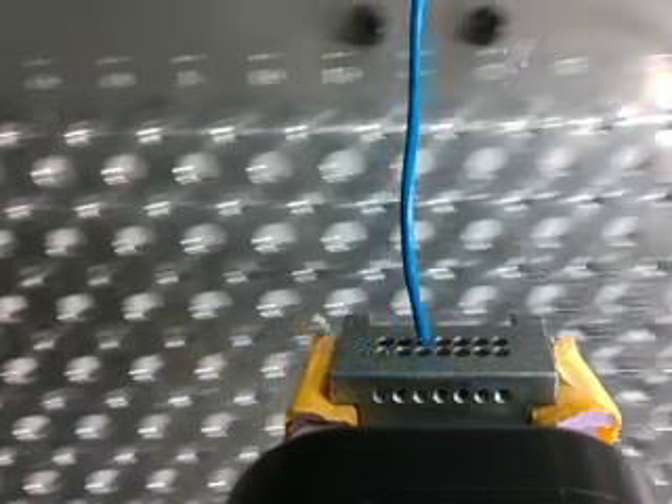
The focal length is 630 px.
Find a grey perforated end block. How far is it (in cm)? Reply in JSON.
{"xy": [486, 368], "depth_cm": 11.3}
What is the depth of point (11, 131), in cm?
17.2
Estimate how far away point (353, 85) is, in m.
0.167
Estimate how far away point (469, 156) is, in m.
0.173
